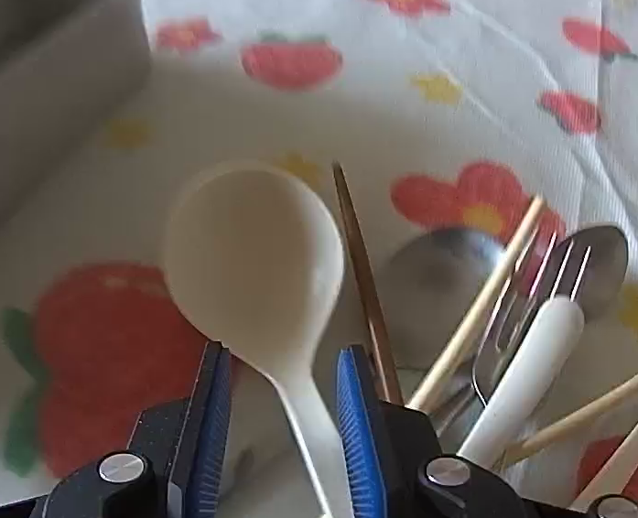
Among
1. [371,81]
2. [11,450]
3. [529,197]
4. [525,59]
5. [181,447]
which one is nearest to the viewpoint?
[181,447]

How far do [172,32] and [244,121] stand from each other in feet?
0.292

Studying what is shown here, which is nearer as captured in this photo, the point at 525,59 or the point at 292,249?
the point at 292,249

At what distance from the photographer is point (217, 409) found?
0.100 metres

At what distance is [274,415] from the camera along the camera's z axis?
0.522ft

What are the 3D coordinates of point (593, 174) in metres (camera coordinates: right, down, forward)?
(0.124, -0.036, 0.231)

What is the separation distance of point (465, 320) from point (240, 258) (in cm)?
6.9

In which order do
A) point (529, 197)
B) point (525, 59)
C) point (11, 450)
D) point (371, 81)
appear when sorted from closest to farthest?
1. point (11, 450)
2. point (529, 197)
3. point (371, 81)
4. point (525, 59)

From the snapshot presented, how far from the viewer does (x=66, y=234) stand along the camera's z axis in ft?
0.633

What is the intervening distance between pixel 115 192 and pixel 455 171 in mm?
136

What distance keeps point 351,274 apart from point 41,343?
0.105m

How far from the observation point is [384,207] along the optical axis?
21.1 cm

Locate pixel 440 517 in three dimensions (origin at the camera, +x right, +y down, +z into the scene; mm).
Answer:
(18, 38, 75)

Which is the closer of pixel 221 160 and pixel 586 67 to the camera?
pixel 221 160

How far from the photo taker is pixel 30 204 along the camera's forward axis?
0.200m

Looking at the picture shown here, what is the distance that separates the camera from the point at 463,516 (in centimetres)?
7.1

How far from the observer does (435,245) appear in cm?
18.1

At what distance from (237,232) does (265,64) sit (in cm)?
12.9

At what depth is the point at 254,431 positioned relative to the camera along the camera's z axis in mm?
156

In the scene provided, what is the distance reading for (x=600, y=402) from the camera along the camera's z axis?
0.516 ft

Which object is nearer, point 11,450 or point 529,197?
point 11,450

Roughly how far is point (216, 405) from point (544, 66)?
0.267m

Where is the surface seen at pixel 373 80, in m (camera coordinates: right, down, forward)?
(0.026, -0.085, 0.259)
